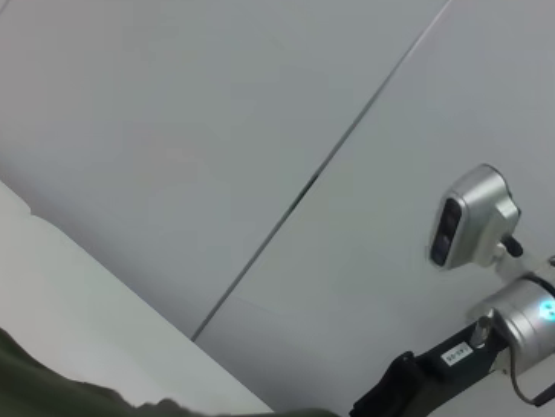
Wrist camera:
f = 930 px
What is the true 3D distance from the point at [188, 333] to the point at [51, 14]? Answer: Around 35.6 cm
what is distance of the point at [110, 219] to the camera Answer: Around 92.6 cm
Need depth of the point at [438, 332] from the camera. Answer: Around 85.4 cm
